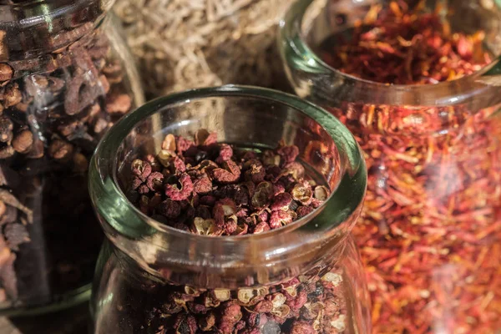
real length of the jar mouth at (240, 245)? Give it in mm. 49 millimeters.
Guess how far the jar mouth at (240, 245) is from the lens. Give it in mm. 176 millimeters.
